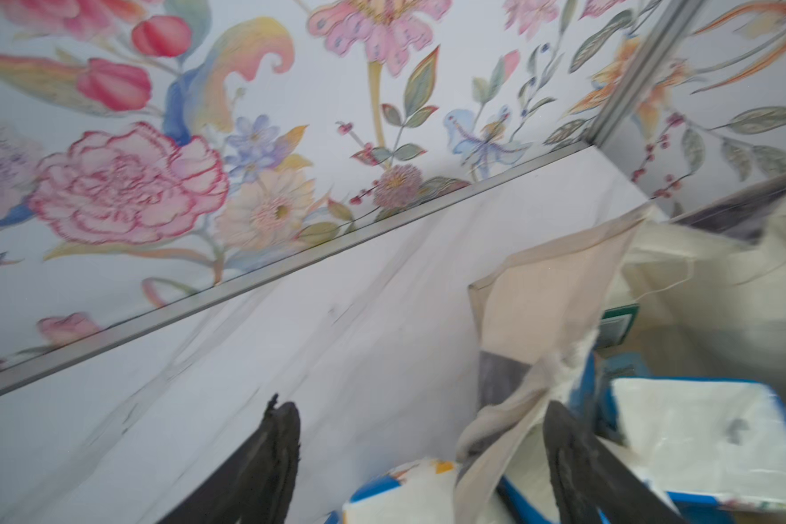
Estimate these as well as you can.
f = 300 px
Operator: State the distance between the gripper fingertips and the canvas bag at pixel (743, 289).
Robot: Roughly 28.2 centimeters.
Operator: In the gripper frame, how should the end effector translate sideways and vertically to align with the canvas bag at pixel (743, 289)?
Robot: Right: 24.7 centimeters / down: 4.1 centimeters.
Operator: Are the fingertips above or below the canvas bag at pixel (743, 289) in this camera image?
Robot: Below.
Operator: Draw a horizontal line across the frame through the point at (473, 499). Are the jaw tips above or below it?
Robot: Above.
